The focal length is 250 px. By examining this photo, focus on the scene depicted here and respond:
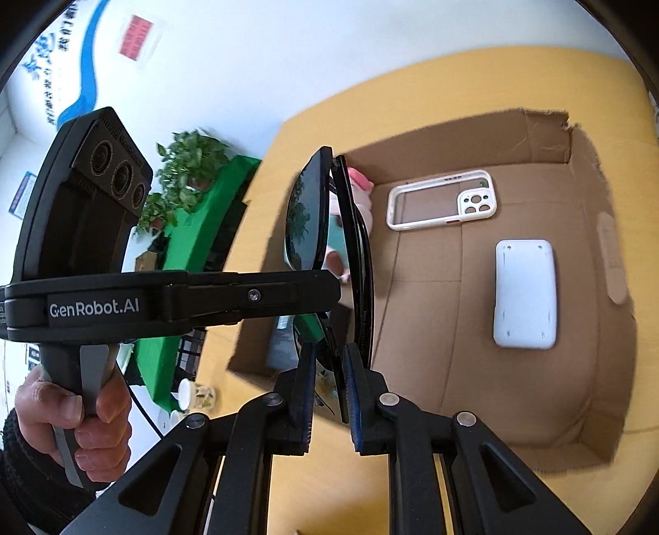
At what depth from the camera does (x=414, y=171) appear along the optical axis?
32.1 centimetres

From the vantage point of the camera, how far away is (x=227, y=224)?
3.904ft

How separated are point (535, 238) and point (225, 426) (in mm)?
294

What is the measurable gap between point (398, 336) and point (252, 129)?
101.7 cm

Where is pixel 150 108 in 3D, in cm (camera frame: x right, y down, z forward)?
(-82.7, -82.5, 75.6)

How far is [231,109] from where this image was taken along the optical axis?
78.3 centimetres

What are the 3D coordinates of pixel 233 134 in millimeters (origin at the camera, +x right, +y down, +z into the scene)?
(-413, -664, 937)

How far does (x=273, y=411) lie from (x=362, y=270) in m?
0.075

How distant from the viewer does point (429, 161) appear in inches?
11.64

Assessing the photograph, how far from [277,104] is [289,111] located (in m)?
0.055

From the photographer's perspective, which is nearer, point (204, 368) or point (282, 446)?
point (282, 446)

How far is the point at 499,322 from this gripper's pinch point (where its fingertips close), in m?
0.156

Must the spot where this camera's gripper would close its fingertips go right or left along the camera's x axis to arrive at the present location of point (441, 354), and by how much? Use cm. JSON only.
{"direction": "right", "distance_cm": 11.3}

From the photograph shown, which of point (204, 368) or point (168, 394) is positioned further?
point (168, 394)

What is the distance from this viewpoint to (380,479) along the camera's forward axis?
0.211 metres

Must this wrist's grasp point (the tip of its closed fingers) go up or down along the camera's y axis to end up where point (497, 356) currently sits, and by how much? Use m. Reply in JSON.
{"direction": "down", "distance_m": 0.031}

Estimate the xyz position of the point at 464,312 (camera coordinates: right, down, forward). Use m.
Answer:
(0.139, 0.030, 0.226)

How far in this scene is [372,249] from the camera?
0.332 meters

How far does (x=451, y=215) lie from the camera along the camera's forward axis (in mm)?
270

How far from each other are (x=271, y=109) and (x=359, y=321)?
3.146 ft

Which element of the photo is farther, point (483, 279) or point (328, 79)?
point (328, 79)

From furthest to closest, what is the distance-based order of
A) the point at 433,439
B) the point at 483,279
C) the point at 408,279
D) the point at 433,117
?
the point at 433,117 > the point at 408,279 > the point at 483,279 > the point at 433,439

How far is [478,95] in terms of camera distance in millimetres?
300

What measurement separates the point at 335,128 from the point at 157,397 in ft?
3.703

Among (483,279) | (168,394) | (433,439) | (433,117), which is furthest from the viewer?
(168,394)

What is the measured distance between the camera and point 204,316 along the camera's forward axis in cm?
7.4

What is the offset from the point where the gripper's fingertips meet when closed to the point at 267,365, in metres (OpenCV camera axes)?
(-0.091, 0.090, 0.240)
